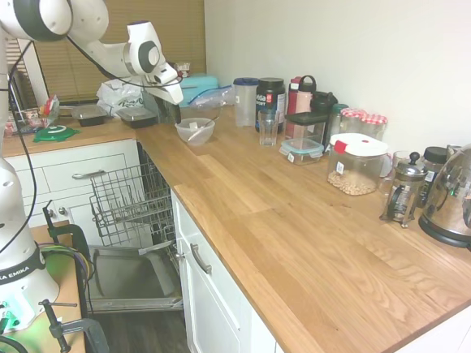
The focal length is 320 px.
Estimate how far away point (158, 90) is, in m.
1.10
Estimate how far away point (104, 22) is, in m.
0.73
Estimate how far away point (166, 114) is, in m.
1.23
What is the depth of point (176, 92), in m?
1.05
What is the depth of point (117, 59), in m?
0.92
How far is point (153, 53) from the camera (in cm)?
94.4
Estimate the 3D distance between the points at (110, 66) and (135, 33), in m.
0.12
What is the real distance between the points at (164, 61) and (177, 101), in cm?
13.1
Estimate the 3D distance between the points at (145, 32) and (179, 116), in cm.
29.9
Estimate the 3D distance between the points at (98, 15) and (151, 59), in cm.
23.6
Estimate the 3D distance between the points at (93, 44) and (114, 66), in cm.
8.2
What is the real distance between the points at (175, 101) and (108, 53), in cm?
24.0
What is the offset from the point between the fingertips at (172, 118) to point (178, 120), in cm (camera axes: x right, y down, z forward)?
2.9, 1.6, -4.0
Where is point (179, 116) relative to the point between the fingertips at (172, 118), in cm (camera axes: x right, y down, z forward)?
3.3, 0.3, -4.8
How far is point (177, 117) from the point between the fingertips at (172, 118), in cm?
6.0
